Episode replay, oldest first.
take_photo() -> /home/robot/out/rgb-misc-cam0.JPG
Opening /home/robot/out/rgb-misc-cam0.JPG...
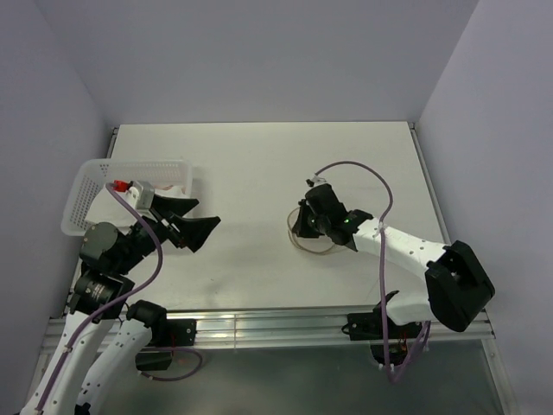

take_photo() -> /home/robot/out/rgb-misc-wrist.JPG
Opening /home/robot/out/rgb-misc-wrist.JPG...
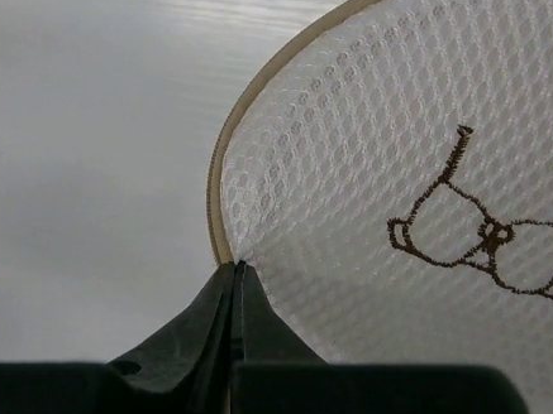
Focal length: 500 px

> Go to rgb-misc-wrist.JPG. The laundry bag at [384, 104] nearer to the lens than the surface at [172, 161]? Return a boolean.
true
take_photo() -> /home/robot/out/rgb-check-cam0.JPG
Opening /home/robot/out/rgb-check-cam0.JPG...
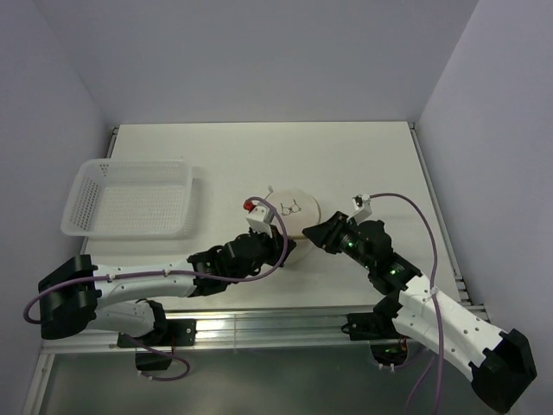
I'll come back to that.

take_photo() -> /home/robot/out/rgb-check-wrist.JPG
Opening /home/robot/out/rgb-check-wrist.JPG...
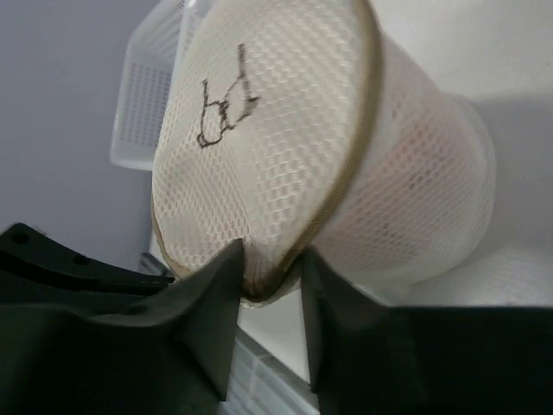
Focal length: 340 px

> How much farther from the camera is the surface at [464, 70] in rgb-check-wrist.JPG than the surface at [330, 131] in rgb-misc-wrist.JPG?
4 inches
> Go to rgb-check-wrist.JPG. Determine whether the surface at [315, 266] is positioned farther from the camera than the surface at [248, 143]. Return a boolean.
false
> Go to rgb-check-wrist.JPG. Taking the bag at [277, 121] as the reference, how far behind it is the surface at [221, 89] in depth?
1 inch
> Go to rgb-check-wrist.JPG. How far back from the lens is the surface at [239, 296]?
5 inches
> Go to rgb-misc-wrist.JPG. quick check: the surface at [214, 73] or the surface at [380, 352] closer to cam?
the surface at [380, 352]
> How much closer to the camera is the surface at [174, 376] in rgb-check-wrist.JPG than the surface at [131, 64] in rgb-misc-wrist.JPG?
7 inches
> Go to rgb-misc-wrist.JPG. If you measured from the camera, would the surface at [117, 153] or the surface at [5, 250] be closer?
the surface at [117, 153]
